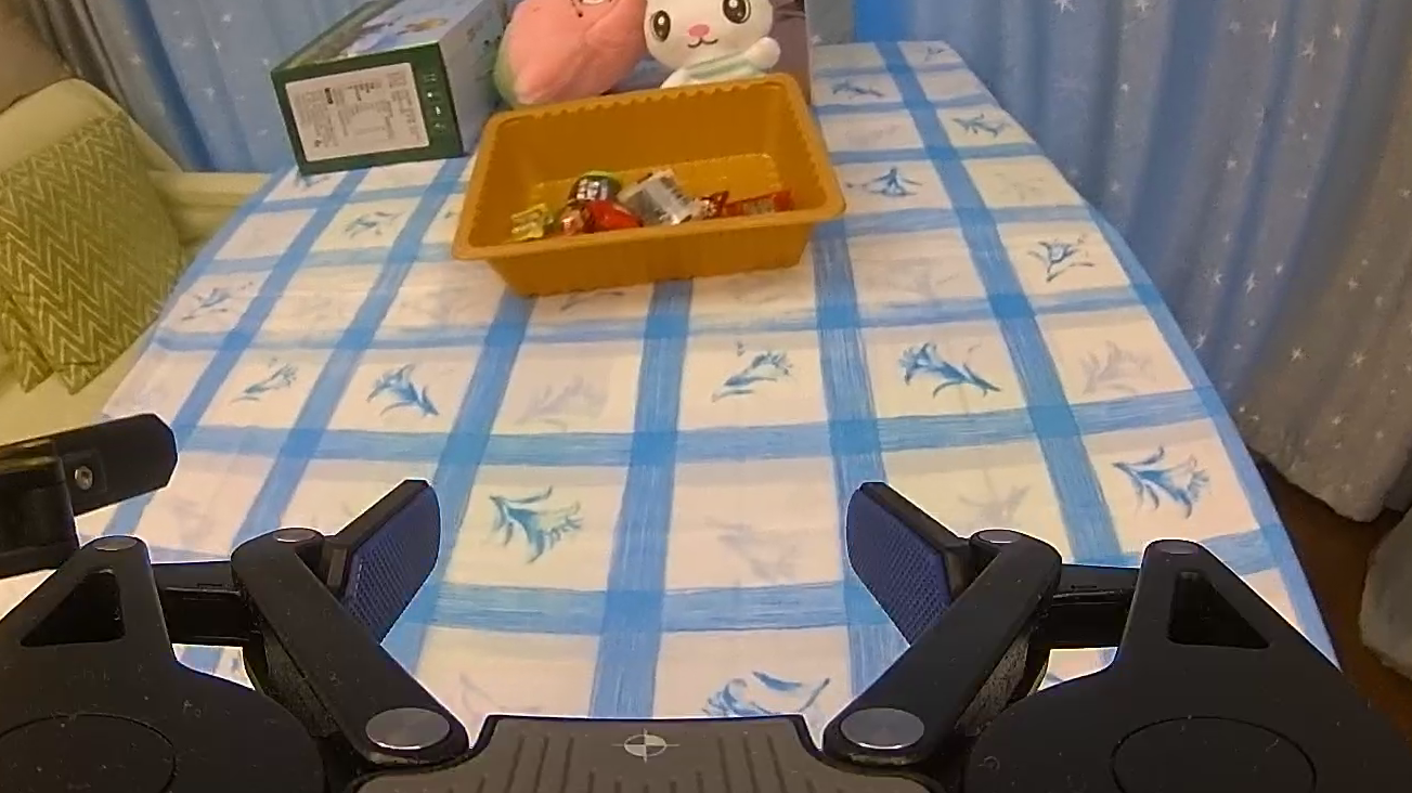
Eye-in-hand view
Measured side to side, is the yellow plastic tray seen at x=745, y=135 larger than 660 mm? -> no
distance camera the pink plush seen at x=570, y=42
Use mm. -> about 804 mm
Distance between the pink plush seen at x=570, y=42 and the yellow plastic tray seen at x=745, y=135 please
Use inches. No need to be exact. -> about 9 in
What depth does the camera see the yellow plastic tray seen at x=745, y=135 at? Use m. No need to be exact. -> about 0.70 m
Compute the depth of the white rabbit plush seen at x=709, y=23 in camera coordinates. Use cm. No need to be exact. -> about 71 cm
